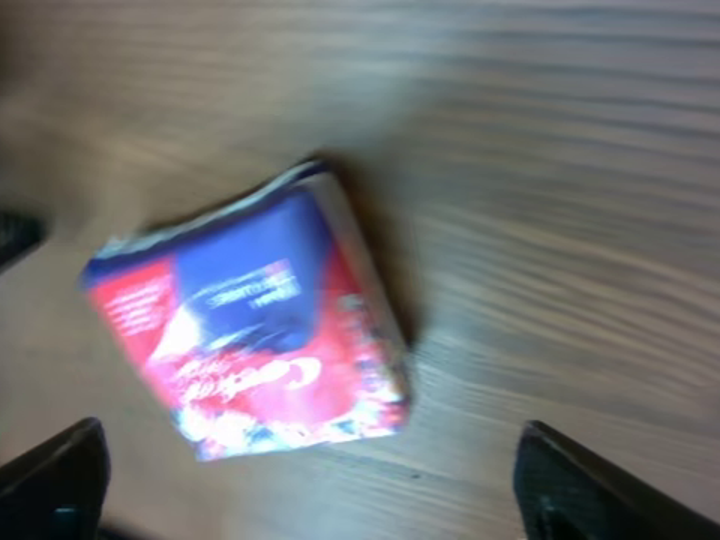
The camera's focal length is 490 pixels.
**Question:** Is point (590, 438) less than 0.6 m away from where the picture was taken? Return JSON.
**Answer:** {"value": true}

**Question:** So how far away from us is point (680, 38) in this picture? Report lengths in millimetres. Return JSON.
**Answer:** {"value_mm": 183}

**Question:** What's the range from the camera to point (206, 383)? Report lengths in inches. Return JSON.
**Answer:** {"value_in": 9.1}

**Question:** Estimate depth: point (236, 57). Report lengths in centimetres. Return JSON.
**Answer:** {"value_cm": 21.7}

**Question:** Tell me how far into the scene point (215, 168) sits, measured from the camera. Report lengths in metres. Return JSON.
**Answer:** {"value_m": 0.244}

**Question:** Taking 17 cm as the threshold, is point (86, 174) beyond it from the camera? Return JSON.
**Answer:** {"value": true}

